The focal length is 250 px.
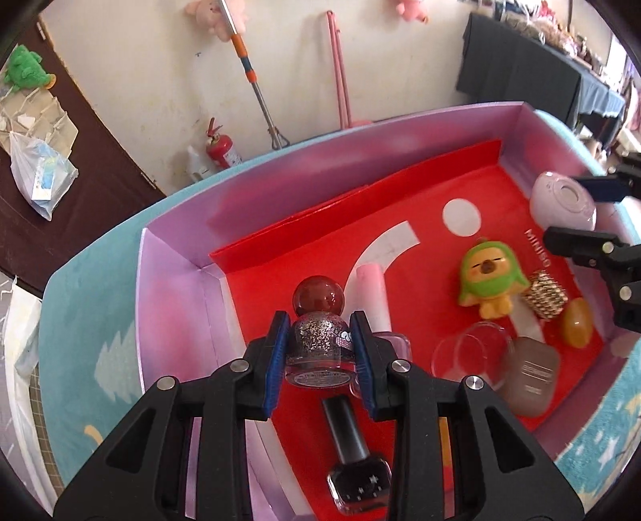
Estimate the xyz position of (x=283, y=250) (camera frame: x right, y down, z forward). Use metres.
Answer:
(-0.024, -0.004, 0.168)

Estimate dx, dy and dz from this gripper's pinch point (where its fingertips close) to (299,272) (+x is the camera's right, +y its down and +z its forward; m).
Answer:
(-0.013, -0.024, 0.035)

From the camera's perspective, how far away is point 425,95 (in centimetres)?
107.3

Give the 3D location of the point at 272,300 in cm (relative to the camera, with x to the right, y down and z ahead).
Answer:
(-3.0, 3.0, 16.1)

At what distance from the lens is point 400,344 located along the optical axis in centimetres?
11.9

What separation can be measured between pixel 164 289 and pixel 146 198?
3.937ft

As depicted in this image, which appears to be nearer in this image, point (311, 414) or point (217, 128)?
point (311, 414)

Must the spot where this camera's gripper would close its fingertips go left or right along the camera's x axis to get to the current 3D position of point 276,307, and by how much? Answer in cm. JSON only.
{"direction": "left", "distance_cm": 2.7}

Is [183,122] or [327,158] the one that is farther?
[183,122]

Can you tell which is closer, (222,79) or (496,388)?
(496,388)

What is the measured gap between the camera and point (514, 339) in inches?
4.70

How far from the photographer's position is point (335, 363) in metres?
0.091

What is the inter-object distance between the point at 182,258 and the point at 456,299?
0.622 feet

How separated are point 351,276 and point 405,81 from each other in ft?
4.225

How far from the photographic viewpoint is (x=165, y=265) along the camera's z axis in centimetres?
13.6

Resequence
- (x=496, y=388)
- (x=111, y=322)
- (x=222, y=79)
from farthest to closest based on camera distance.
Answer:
1. (x=222, y=79)
2. (x=111, y=322)
3. (x=496, y=388)

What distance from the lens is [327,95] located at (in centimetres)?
97.6

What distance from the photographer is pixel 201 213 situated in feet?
0.446

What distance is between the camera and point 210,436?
0.150 feet

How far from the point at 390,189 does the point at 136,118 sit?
3.842 ft

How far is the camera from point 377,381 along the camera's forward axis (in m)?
0.071

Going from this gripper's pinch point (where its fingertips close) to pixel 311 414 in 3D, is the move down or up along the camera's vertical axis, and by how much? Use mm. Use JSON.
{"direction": "down", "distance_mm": 60}

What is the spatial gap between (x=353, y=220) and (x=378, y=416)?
0.131 metres

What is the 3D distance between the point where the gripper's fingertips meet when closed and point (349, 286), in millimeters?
36

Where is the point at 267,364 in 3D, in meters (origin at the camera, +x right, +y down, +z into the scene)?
(-0.018, 0.038, 0.079)

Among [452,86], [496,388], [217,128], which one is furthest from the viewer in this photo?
[452,86]

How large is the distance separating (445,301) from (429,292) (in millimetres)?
13
